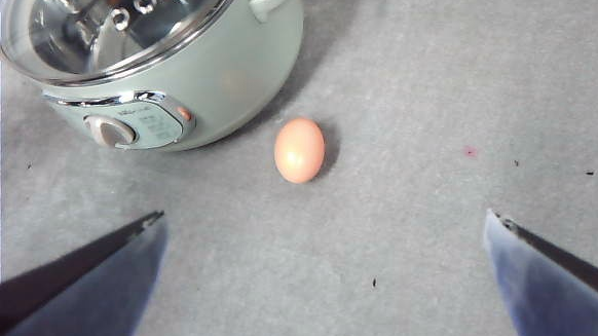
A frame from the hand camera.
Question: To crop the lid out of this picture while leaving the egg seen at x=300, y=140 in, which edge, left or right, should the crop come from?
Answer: left

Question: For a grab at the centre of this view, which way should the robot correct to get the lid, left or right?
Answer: left

